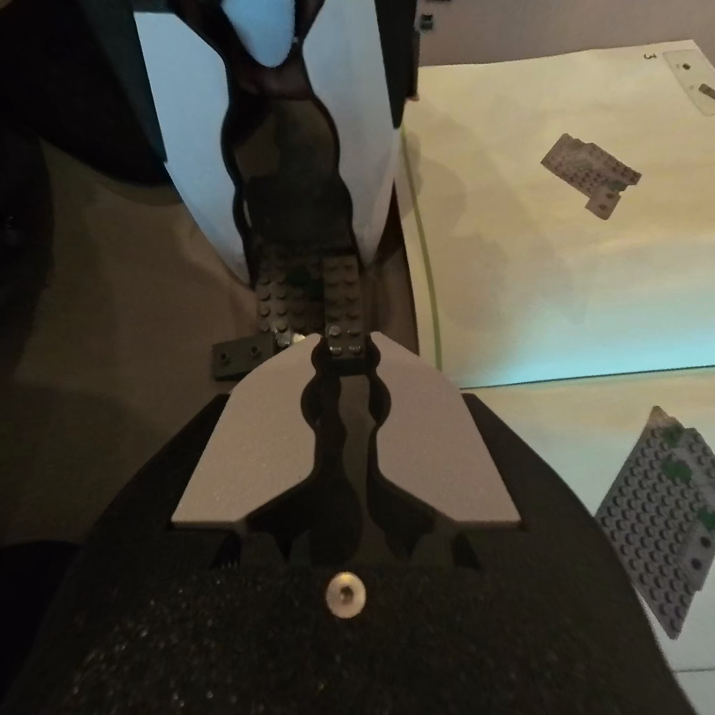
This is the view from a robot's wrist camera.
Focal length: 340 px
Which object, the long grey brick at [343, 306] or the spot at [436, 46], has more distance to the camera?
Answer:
The spot at [436, 46]
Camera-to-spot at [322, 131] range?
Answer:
~0.190 m
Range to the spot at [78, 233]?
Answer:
~0.175 m
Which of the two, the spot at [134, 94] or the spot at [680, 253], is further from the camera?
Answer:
The spot at [680, 253]
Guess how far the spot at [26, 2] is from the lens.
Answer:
~0.203 m
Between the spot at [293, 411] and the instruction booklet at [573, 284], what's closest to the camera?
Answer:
The spot at [293, 411]
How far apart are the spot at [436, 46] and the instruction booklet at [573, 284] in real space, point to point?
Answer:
~0.176 m
